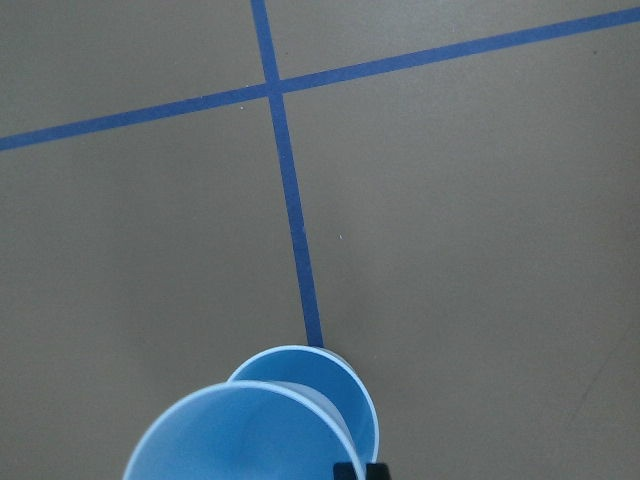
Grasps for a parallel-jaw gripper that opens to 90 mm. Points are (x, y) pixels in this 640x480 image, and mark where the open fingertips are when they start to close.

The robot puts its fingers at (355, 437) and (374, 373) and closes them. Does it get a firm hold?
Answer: No

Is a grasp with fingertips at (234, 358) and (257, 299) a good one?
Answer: No

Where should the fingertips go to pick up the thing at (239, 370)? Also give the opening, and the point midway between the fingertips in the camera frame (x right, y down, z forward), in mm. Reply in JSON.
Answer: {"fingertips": [[301, 369], [306, 328]], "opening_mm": 26, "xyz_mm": [-9, 70, 297]}

